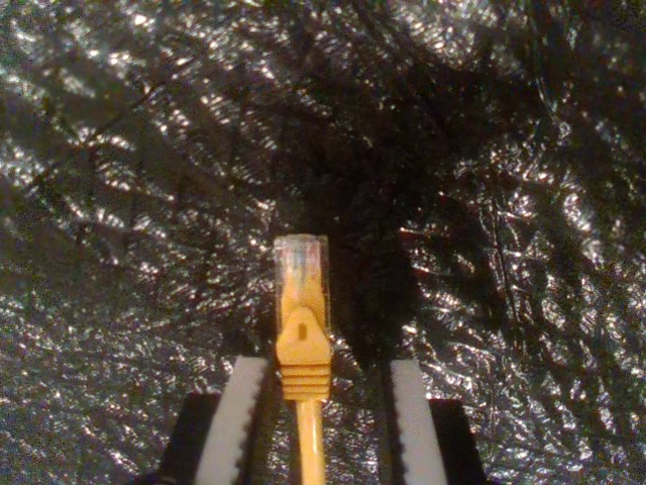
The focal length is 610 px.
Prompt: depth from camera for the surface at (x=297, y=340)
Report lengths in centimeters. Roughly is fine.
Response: It's about 13 centimeters away.

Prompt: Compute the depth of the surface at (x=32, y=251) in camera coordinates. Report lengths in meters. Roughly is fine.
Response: It's 0.13 meters away.

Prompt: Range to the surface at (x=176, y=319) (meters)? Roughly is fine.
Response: It's 0.14 meters away.

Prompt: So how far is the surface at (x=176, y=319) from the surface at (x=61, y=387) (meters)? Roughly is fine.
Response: ~0.03 meters

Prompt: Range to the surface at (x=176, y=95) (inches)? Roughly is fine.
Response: The depth is 5 inches.

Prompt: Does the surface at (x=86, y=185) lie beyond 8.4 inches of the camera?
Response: no

